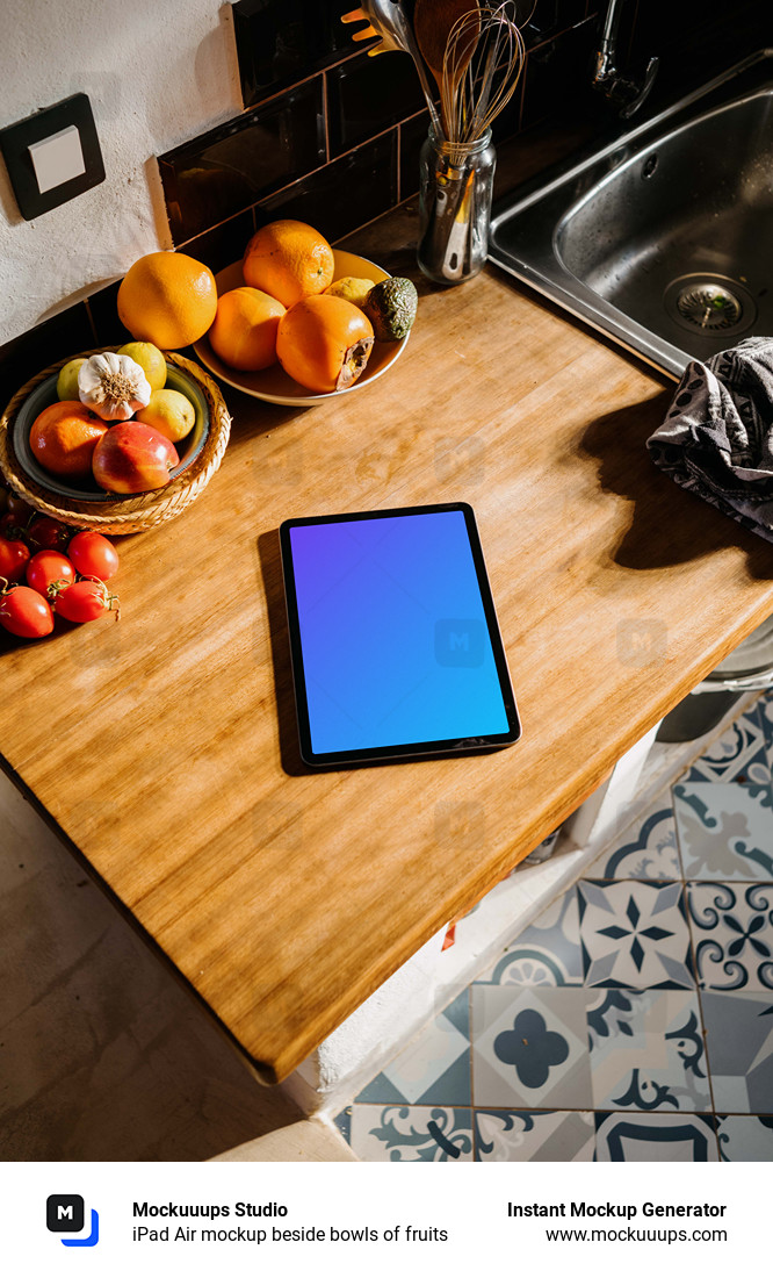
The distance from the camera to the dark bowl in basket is 45.8 inches.
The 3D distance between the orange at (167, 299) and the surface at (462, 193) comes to 12.9 inches.
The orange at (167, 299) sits 47.2 inches from the camera.
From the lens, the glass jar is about 52.1 inches away.
